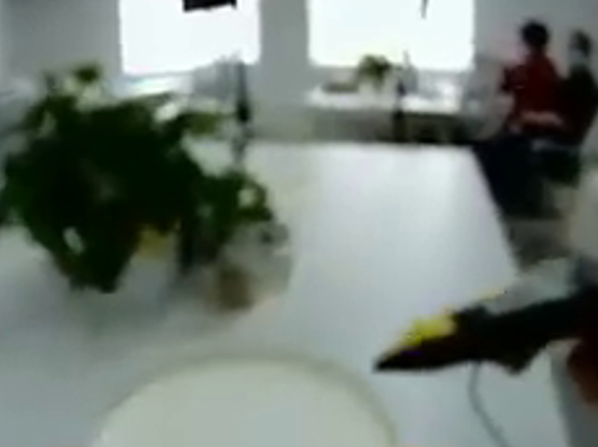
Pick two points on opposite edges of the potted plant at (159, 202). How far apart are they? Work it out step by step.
Actual size: about 39.1 cm
Opposite edges: (3, 163), (271, 230)
Apparent size = sqrt((271 - 3)^2 + (230 - 163)^2) = 276 px
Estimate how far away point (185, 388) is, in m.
0.096
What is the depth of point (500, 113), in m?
2.953
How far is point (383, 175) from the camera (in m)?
1.493
